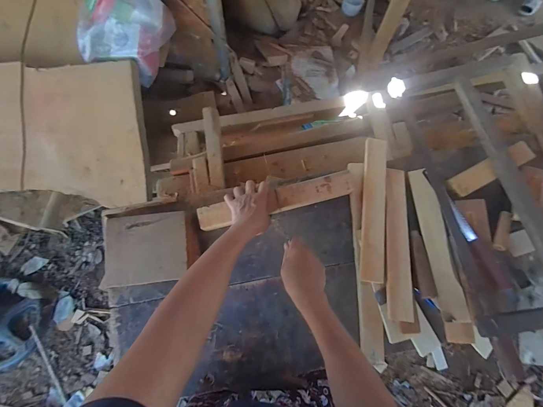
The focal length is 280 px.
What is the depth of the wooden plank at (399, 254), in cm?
58.4
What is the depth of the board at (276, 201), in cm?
60.4
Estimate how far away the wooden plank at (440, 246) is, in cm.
56.9
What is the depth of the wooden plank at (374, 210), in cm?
60.3
